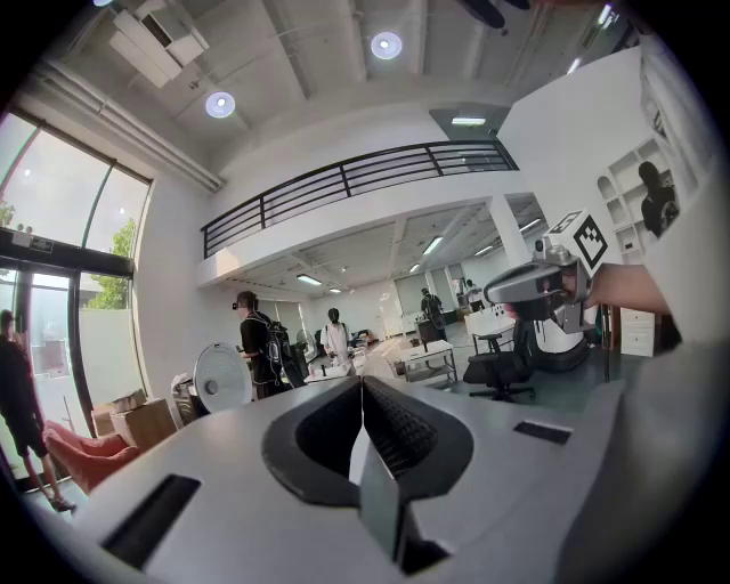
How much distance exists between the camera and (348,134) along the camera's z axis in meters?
2.58

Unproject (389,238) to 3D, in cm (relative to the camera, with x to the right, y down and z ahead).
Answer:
(63.3, -114.0, 354.3)

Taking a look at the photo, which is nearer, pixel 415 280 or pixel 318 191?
pixel 318 191

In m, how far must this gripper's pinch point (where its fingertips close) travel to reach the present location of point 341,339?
2.75

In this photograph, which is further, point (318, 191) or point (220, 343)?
point (318, 191)

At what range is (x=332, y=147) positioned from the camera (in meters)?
2.62

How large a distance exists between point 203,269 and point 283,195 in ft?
6.58

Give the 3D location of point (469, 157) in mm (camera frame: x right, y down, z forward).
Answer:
(1919, -2360, 2259)

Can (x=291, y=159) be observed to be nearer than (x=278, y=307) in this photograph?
Yes

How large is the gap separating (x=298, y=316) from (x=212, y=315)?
3.52m

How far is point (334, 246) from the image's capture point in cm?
336.3

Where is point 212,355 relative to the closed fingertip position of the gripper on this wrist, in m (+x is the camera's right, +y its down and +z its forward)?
(-0.504, 0.159, 0.349)

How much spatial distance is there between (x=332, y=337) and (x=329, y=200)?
221.4 cm

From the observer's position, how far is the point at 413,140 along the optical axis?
244.3 centimetres

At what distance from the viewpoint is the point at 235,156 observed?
2.75 meters

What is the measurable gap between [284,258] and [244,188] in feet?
5.79

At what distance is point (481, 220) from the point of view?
10.180 feet

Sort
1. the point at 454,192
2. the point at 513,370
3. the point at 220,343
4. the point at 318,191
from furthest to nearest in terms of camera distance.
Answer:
the point at 318,191 > the point at 454,192 > the point at 513,370 > the point at 220,343

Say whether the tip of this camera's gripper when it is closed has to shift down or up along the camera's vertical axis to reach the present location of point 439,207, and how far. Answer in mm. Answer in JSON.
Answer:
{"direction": "up", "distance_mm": 1281}

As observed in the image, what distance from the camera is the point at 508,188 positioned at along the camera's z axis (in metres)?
2.00

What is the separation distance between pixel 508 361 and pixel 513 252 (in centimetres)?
164.9

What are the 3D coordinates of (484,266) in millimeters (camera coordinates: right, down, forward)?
(4395, -924, 5288)

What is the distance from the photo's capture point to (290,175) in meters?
2.70

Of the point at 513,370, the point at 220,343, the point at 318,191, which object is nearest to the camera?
the point at 220,343

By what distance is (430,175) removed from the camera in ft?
7.73

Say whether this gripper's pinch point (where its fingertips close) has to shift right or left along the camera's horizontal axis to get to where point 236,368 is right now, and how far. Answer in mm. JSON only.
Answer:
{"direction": "left", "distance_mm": 482}

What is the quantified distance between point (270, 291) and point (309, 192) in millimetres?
3464
